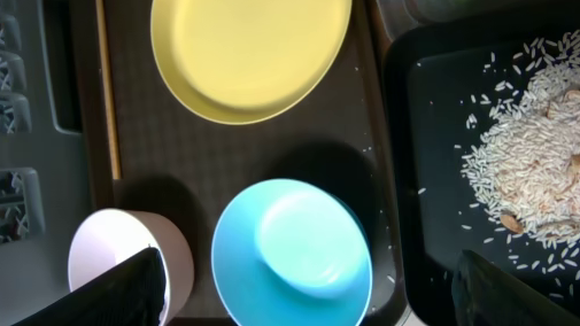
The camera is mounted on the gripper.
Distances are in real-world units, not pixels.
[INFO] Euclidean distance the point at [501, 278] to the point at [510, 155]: 0.188 meters
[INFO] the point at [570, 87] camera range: 0.220 meters
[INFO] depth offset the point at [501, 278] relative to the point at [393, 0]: -0.182 meters
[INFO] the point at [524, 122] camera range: 0.231 meters
